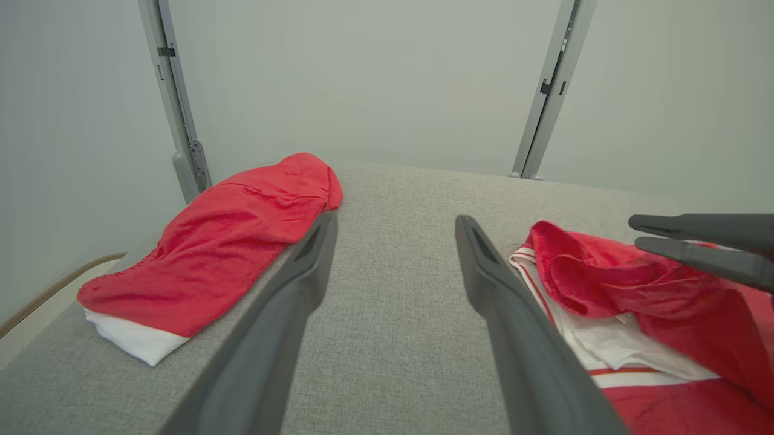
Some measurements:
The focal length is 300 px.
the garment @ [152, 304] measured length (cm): 25.9
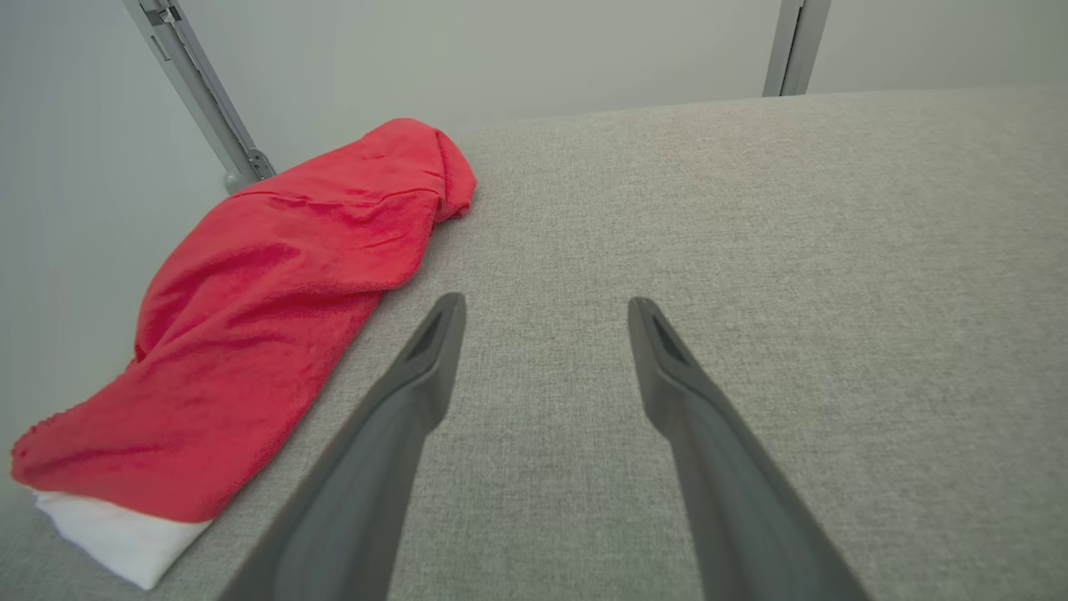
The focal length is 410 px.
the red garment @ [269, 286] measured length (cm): 24.9
